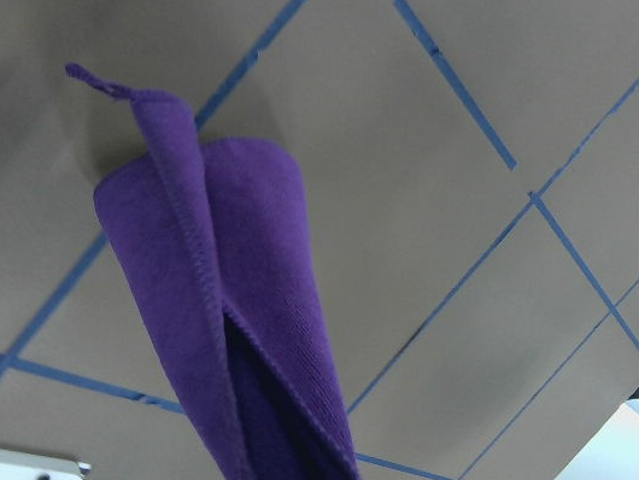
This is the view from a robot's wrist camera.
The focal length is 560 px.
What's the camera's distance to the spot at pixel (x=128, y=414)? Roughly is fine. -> ~43cm
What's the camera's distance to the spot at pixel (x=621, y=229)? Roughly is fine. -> ~65cm
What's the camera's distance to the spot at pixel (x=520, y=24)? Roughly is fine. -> ~44cm
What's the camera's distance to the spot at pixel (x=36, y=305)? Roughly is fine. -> ~35cm
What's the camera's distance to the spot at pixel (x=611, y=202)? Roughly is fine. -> ~61cm
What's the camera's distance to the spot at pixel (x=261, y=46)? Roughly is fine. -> ~34cm
